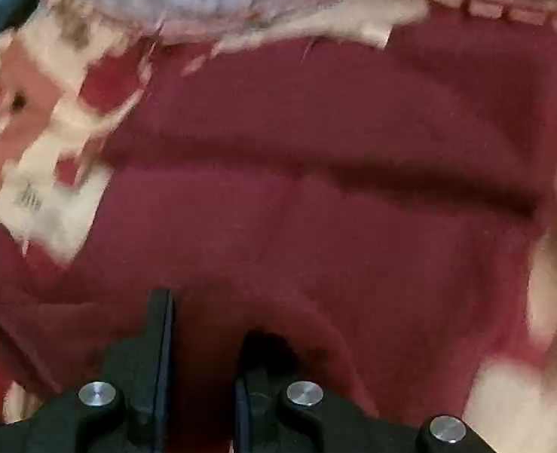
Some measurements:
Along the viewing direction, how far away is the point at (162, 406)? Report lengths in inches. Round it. 3 in.
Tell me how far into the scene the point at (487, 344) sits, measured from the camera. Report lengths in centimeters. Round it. 19 cm.
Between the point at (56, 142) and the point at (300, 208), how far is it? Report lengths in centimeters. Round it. 43 cm.
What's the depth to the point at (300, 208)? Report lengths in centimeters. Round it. 29 cm.
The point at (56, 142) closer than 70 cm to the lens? Yes.
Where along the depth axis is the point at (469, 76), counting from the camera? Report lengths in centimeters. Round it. 29 cm.
